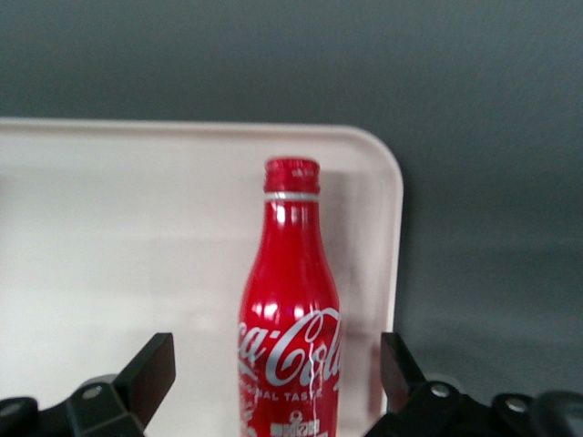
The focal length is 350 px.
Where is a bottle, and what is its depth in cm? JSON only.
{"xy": [291, 319], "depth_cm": 16.0}
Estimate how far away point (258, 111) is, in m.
0.217
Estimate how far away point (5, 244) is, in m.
0.239
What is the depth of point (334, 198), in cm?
20.8
